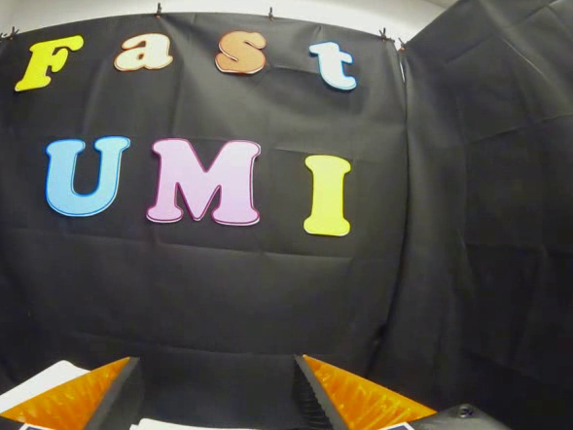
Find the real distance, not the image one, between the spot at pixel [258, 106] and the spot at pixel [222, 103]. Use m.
0.127 m
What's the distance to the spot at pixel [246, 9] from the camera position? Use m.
1.246 m
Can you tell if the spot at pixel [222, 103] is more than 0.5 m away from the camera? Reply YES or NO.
YES
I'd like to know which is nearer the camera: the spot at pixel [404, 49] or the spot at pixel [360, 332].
The spot at pixel [360, 332]
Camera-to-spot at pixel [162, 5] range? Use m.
1.161 m
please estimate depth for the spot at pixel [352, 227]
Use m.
1.027 m
